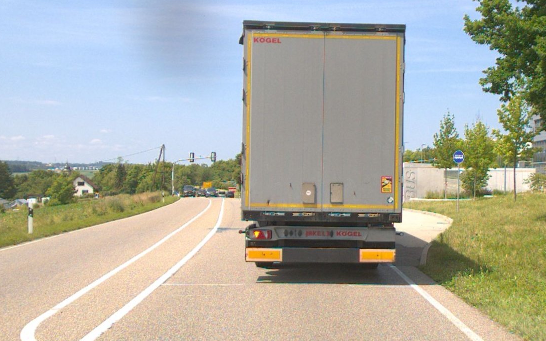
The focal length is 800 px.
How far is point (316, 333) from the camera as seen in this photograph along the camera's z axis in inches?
331

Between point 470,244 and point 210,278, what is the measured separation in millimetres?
7970

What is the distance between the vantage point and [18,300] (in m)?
10.9

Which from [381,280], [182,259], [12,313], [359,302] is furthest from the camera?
[182,259]

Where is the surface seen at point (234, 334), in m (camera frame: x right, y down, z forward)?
(-0.39, 1.60, 8.27)

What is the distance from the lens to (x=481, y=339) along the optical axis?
8029mm

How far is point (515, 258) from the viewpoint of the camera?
52.4 ft

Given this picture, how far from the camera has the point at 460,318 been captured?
367 inches

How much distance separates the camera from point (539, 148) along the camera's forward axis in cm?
3975

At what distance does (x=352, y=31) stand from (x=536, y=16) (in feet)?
40.5

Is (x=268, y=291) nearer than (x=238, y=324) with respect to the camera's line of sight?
No

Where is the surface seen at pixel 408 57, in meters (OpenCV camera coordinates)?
(2.06, -1.63, 12.16)

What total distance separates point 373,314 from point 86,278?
5786 millimetres

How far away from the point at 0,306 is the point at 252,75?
15.3 feet

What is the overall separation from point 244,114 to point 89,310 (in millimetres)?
3633

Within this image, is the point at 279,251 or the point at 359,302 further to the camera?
the point at 279,251

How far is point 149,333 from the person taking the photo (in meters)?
8.30

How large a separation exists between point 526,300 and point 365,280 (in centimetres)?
333

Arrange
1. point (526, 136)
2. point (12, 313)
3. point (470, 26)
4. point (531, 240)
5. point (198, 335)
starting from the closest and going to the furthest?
point (198, 335), point (12, 313), point (531, 240), point (470, 26), point (526, 136)

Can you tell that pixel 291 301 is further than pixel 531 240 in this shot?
No

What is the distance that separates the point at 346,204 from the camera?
1218 cm

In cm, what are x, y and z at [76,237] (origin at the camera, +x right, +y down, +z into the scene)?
(-605, 198, 2529)

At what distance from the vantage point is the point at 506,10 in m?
24.8
